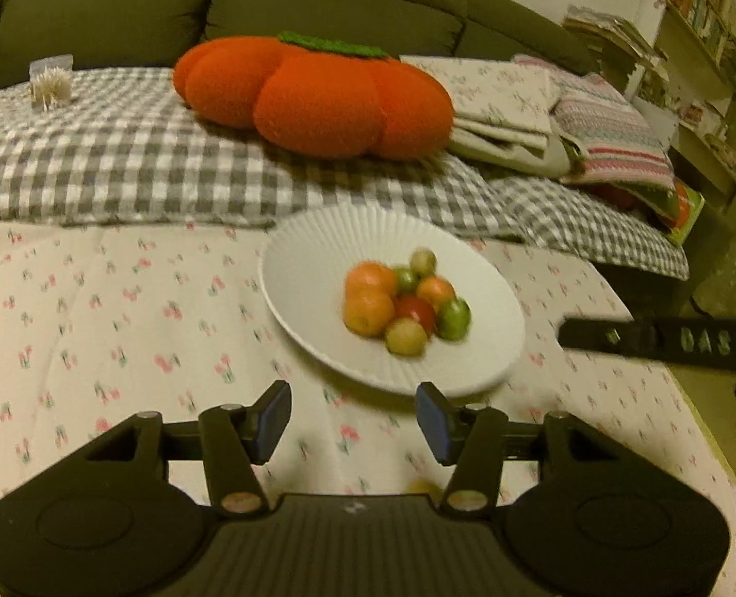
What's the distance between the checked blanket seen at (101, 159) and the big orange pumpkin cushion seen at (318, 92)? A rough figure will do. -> That's roughly 22 centimeters.
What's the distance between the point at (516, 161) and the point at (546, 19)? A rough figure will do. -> That's roughly 73 centimeters.
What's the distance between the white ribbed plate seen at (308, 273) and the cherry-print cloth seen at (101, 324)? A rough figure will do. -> That's roughly 16 centimeters.
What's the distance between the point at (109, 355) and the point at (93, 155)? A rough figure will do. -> That's roughly 22 centimeters.
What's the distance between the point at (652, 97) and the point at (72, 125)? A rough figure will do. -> That's roughly 190 centimeters.
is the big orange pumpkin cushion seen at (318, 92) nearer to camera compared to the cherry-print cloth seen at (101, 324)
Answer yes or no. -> no
